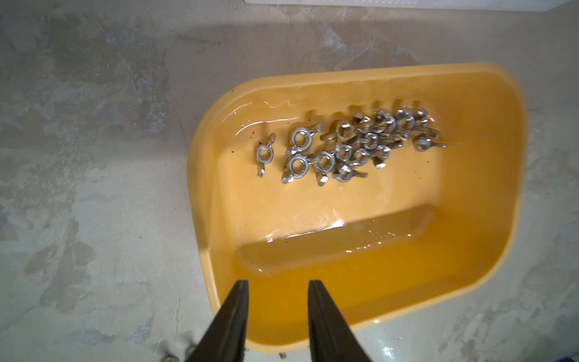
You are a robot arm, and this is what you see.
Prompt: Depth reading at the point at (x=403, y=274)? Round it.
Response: 19 cm.

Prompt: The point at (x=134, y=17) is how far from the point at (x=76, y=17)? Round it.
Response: 4 cm.

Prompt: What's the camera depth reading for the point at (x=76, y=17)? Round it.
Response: 14 cm.

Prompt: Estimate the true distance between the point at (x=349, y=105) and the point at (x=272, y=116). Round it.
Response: 7 cm.

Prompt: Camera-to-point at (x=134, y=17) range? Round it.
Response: 15 cm.

